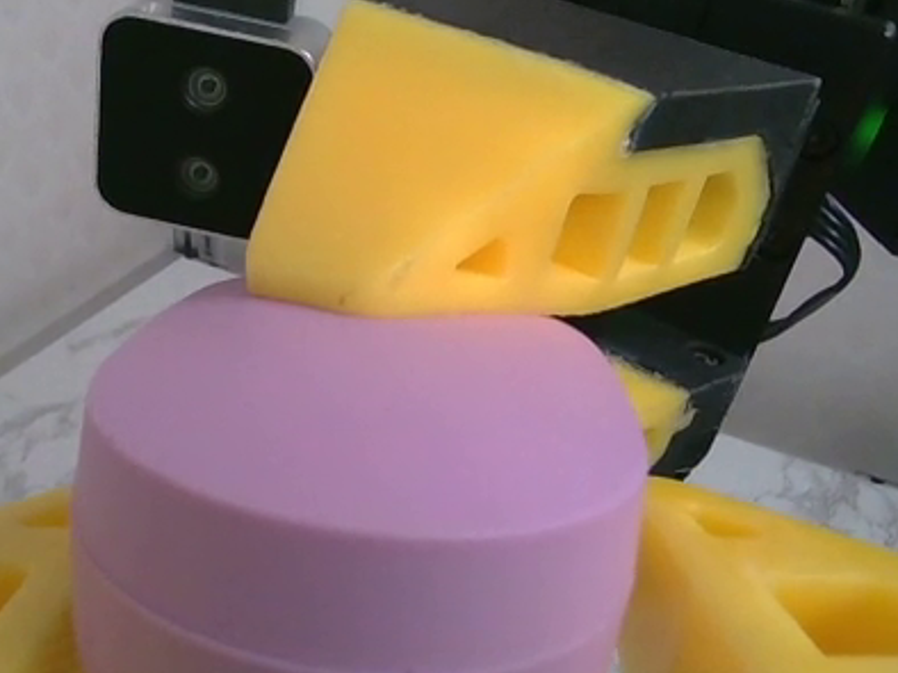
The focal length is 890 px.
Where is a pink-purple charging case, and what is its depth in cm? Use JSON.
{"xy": [358, 530], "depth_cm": 4.8}
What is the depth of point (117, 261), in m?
0.84
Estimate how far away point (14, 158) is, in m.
0.69
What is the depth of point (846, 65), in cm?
11.9
